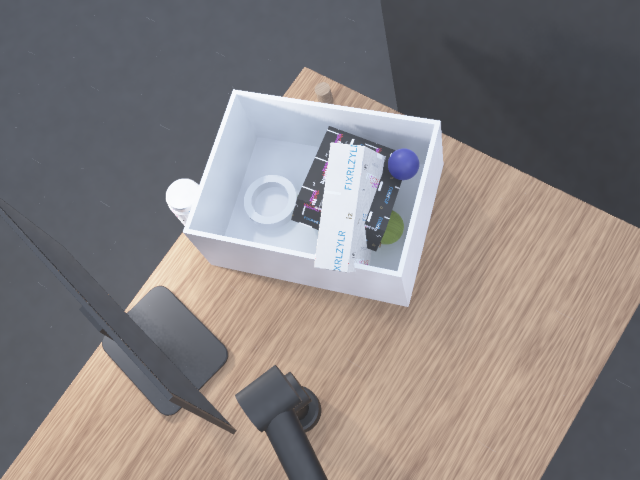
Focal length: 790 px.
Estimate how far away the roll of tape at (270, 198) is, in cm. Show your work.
Physical size ~ 11.2 cm
Edge pixels: (262, 227), (277, 175)
Size in the image = sqrt((277 - 262)**2 + (227 - 175)**2) = 54 px
Depth = focal length * physical size / size in the image = 790 * 11.2 / 54 = 163.9 cm
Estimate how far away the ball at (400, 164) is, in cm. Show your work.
Physical size ~ 5.5 cm
Edge pixels: (388, 164), (419, 164)
Size in the image = 419 - 388 = 31 px
Depth = focal length * physical size / size in the image = 790 * 5.5 / 31 = 140.2 cm
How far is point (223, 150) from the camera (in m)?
1.487
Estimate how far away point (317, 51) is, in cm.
247.7
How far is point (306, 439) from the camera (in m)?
1.051
